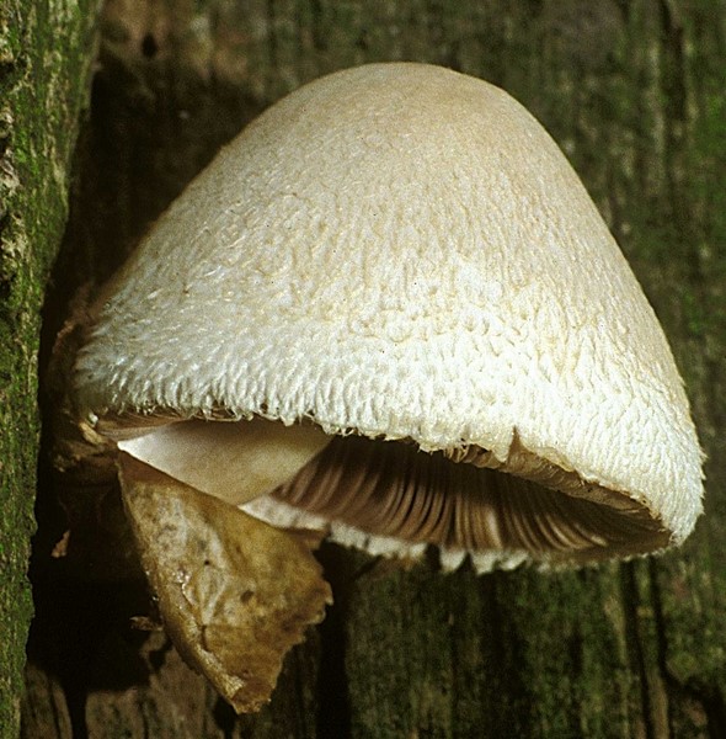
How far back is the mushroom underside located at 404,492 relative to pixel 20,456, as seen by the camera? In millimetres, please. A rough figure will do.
48 millimeters
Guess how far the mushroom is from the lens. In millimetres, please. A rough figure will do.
196 millimeters
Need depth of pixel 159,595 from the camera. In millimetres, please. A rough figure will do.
209 millimeters
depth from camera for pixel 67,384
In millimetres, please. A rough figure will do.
210 millimeters
